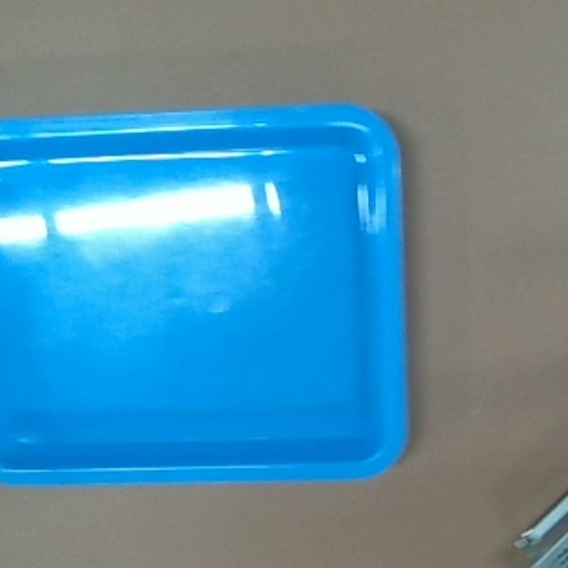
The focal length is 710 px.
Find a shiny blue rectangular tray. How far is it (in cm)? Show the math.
Location: (171, 287)
Opposite edges: (157, 112), (173, 480)
Size in the image = √((173 − 157)² + (480 − 112)²) = 368 px
Actual size ≈ 26.0 cm
Distance = focal length × actual size ÷ size in the image = 710 × 26.0 ÷ 368 = 50.2 cm
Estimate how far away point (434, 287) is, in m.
0.519
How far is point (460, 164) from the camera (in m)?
0.500
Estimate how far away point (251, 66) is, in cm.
48.9
